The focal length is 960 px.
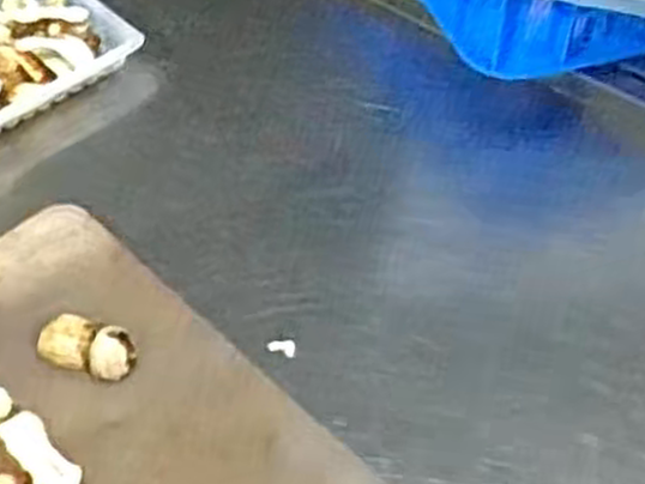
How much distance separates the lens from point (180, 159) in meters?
0.662

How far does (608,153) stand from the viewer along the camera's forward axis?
24.34 inches

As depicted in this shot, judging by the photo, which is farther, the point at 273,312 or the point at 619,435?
the point at 273,312

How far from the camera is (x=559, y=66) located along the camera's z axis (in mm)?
630

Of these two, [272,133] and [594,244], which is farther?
[272,133]

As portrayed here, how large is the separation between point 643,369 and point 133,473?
277 mm

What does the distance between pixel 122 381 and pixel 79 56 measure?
0.278 metres

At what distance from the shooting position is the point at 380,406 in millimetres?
512

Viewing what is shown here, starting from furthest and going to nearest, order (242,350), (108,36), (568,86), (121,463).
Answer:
(108,36) → (568,86) → (242,350) → (121,463)

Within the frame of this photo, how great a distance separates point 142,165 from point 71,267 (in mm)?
111

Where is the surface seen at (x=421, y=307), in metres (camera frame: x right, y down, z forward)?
(0.058, 0.038, 0.562)

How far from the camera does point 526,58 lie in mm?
628

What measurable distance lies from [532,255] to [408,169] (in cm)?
10.2

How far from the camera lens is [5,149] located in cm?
67.1

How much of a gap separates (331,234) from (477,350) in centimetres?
12.0

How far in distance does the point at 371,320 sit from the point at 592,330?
0.414ft

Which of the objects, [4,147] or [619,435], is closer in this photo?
[619,435]

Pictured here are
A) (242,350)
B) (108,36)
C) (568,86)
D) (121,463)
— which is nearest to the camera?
(121,463)

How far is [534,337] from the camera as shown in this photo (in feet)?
1.781

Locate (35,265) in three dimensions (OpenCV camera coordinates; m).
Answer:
(-0.175, 0.014, 0.583)

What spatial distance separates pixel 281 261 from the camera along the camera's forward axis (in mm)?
582

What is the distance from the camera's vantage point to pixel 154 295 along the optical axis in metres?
0.562

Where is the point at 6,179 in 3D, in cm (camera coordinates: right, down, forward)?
(-21.9, -4.4, 66.2)
